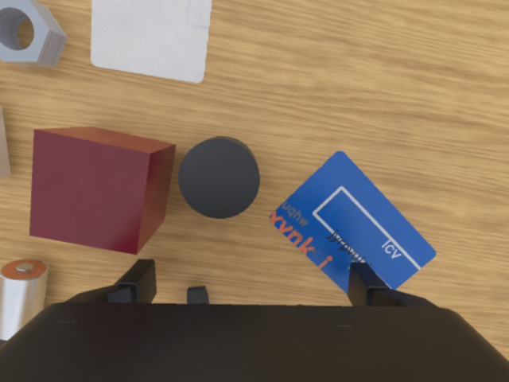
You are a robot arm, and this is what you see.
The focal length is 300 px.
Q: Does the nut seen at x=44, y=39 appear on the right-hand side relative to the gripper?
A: no
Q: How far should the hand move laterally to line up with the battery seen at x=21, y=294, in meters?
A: It comes to 0.116 meters left.
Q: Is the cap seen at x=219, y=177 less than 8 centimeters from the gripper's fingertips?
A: yes
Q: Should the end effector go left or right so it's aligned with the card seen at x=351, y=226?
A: My answer: right.
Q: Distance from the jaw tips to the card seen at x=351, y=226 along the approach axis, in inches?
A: 0.5 inches along the approach axis.
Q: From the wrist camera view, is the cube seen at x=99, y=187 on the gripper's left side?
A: yes
